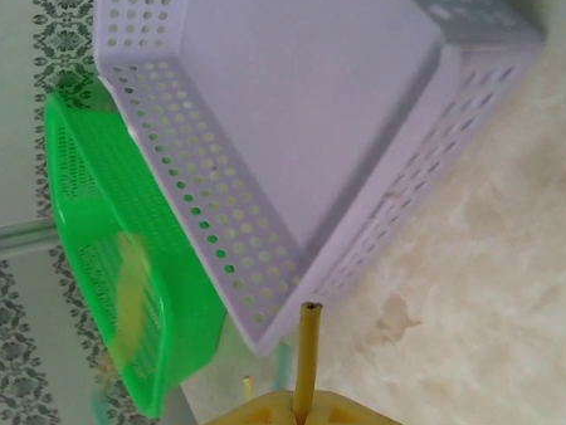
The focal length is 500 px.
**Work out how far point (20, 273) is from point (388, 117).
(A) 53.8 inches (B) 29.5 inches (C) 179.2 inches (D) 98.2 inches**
(B)

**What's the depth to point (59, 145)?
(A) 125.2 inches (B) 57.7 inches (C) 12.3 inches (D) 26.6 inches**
(D)

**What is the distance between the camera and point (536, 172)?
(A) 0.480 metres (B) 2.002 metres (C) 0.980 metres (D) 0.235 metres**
(D)

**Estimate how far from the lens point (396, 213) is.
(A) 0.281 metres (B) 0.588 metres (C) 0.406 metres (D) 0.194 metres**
(A)

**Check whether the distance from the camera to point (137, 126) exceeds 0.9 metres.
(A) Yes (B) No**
(B)

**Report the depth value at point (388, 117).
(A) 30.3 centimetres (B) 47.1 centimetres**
(A)

